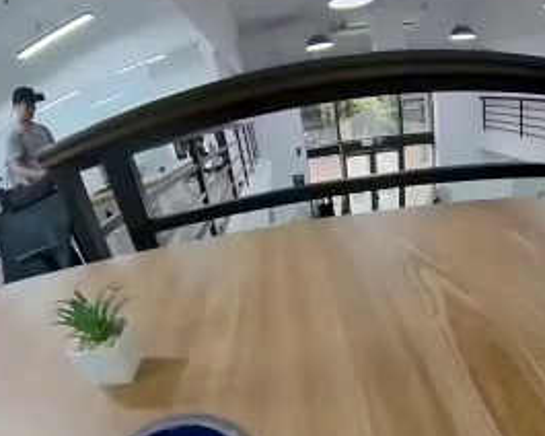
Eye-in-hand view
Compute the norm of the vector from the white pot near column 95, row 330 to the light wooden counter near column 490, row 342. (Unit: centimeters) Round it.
34

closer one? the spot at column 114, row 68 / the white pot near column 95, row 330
white pot near column 95, row 330

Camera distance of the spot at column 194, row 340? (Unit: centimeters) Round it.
29

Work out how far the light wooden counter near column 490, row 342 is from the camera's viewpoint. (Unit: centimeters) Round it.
23

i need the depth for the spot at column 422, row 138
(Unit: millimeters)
8977

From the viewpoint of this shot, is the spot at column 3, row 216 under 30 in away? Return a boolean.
false

